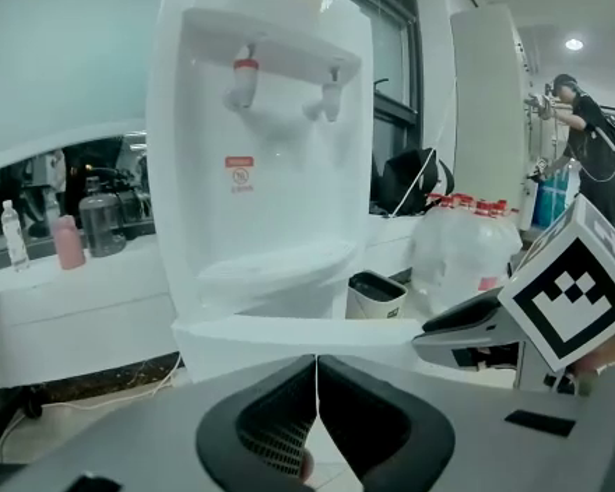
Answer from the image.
The surface at column 239, row 299 and the surface at column 482, row 284 differ in depth, and the closer of them is the surface at column 239, row 299.
Between the surface at column 185, row 90 and the surface at column 136, row 213, the one more in the foreground is the surface at column 185, row 90.
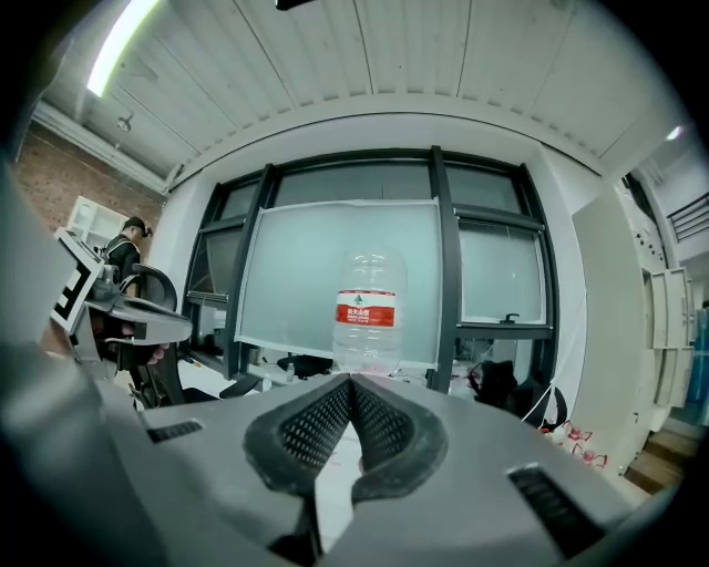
The surface at column 202, row 263 and the surface at column 260, row 334 differ in depth, and the closer of them is the surface at column 260, row 334.
Between the surface at column 440, row 219 and the surface at column 234, row 299, the one more in the foreground is the surface at column 440, row 219.
